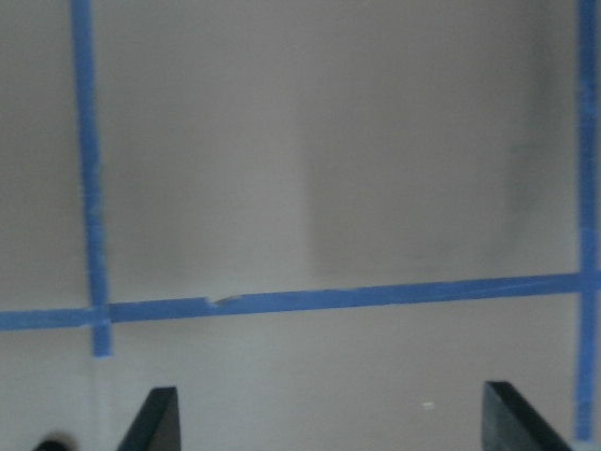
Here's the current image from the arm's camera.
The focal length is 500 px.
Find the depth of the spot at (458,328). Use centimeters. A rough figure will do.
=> 26 cm
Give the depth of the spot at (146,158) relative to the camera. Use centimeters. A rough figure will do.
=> 25 cm
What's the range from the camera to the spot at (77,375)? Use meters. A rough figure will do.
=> 0.26 m
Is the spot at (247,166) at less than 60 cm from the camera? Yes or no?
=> Yes
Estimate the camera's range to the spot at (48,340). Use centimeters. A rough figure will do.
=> 25 cm
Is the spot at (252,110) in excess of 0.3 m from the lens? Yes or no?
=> No
